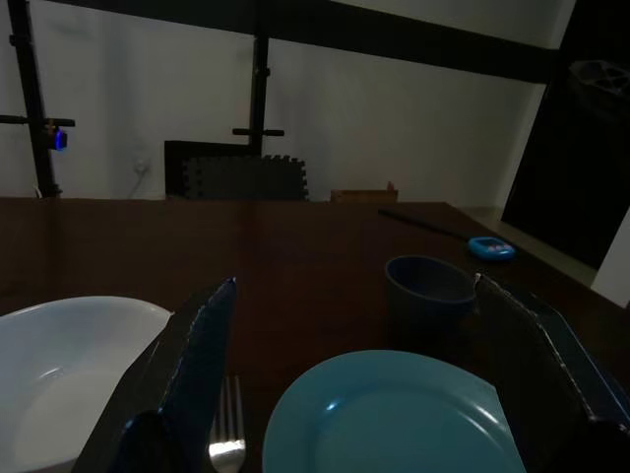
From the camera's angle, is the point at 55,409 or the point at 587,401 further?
the point at 55,409

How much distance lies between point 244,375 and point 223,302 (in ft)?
0.852

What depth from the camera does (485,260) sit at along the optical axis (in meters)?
0.644

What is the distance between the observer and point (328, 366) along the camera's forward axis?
12.99 inches

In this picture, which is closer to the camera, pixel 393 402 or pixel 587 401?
pixel 587 401

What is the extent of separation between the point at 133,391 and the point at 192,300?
2.6cm

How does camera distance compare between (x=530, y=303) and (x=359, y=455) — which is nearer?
(x=530, y=303)

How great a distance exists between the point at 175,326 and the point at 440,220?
777 mm

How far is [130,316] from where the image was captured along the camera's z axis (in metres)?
0.317

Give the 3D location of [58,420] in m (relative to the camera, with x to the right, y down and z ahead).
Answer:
(-0.174, 0.123, 0.261)

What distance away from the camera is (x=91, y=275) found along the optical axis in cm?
44.7

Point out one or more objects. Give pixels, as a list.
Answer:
- black metal stand (258, 89)

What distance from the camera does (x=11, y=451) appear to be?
238mm

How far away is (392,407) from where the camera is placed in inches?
12.55

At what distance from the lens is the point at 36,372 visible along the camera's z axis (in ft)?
0.940

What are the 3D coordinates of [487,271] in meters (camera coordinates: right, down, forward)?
(0.253, 0.057, 0.607)

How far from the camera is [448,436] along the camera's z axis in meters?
0.299

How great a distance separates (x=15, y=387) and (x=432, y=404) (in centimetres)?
31.0
